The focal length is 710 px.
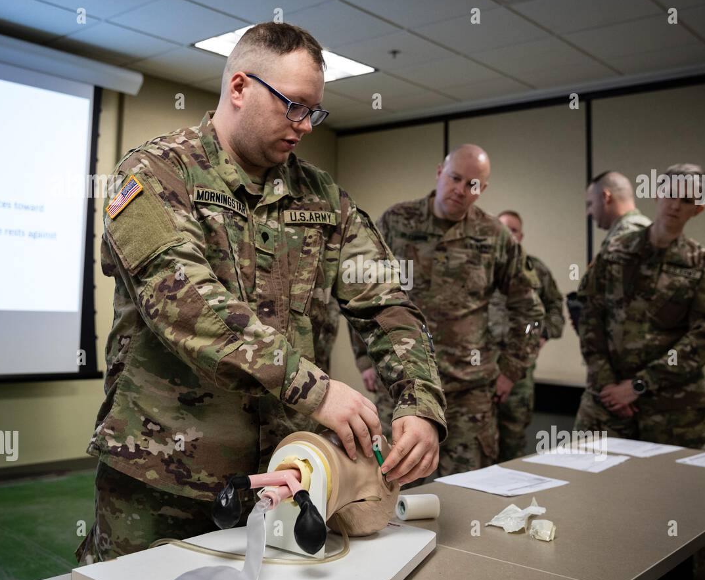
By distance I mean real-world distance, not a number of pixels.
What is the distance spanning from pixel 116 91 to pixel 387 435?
11.3 feet

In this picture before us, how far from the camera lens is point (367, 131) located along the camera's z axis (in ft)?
21.9

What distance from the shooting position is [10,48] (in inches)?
172

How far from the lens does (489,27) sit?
4.16m

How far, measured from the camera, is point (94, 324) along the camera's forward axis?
16.4ft

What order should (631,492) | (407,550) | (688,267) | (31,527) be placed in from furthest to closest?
(31,527) > (688,267) > (631,492) > (407,550)

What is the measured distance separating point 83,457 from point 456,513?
4143 millimetres

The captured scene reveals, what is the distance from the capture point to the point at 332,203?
146 centimetres

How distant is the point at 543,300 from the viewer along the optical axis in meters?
4.54

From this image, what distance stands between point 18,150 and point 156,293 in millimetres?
3994

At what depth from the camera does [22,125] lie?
179 inches

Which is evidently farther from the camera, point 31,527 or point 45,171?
point 45,171

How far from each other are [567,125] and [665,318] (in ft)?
9.19

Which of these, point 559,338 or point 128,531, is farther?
point 559,338

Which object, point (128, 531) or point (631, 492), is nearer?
point (128, 531)

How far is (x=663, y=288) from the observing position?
2.91 meters

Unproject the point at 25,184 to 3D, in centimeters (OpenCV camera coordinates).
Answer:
(-207, -67, 458)

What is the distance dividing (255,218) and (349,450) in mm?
507

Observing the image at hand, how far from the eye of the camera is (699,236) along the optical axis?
4.71 m

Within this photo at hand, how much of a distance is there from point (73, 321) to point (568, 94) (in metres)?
3.92

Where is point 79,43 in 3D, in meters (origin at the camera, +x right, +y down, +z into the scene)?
(-1.75, -1.58, 4.65)

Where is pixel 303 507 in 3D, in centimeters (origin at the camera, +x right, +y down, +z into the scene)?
(-7, 30, 97)

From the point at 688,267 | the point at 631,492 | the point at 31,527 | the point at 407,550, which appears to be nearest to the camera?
the point at 407,550
